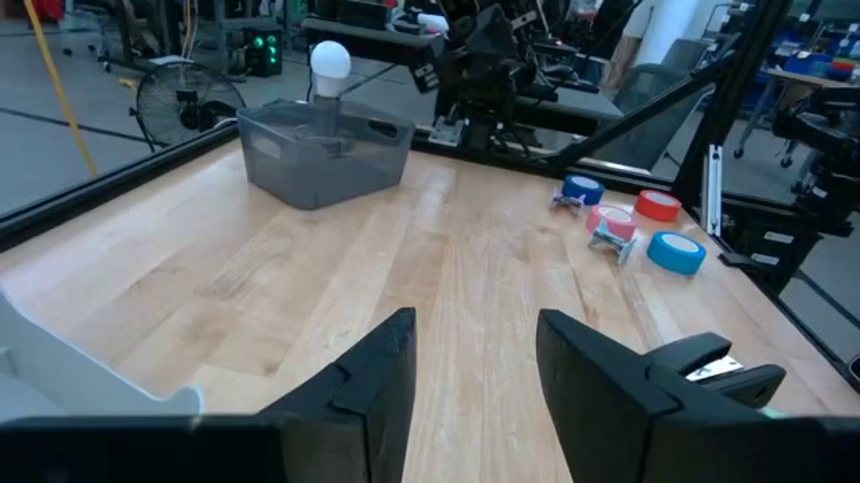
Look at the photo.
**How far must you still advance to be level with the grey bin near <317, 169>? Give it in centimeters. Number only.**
37.9

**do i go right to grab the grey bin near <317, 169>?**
nope

